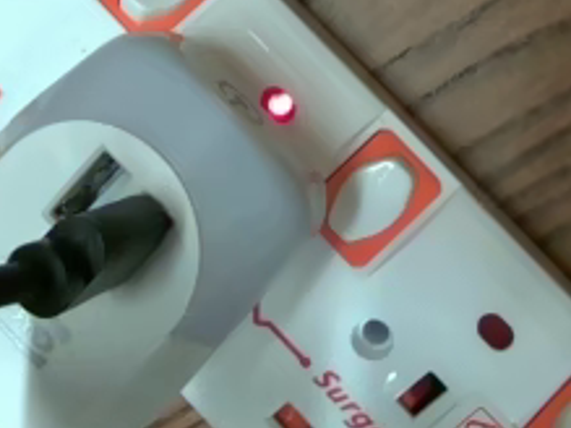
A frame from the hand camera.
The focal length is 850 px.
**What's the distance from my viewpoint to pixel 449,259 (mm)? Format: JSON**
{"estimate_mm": 146}

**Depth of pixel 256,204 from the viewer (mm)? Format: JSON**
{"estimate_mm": 121}

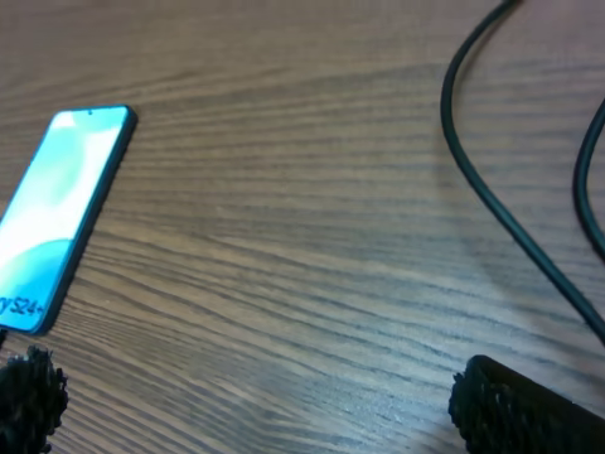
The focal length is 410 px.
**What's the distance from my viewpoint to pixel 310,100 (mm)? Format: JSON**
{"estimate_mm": 240}

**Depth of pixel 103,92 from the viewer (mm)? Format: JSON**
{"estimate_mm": 299}

